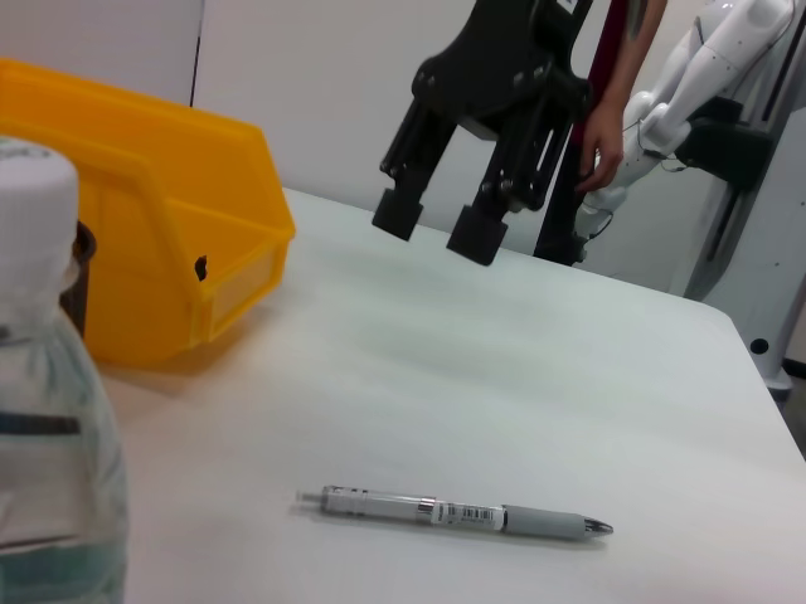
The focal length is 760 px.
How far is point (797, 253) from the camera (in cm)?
190.4
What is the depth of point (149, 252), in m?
0.377
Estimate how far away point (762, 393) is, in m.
0.581
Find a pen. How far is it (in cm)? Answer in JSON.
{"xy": [460, 512], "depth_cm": 34.9}
